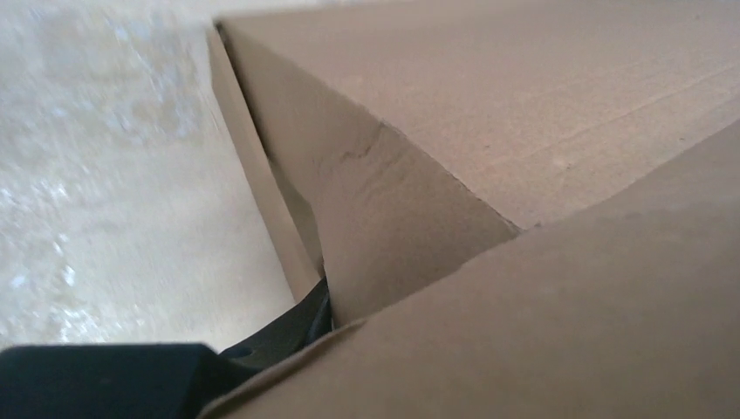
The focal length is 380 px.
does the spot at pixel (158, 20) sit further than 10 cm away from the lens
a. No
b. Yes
b
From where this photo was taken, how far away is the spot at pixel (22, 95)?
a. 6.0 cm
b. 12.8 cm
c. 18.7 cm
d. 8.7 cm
c
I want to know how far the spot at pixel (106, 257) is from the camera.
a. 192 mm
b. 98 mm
a
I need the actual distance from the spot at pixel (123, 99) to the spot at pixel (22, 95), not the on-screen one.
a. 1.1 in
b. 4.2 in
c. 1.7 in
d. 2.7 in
c
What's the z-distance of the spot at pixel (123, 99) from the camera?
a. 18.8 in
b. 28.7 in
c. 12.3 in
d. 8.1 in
d
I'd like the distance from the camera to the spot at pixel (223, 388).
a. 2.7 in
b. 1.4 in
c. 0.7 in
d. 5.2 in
b
